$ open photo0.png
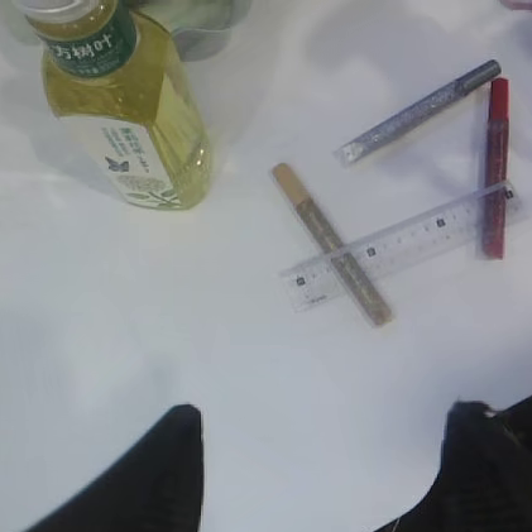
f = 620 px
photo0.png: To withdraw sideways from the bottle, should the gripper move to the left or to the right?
right
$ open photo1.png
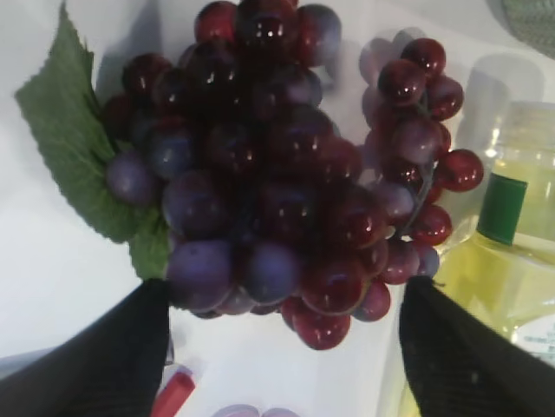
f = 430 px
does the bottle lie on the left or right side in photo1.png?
right
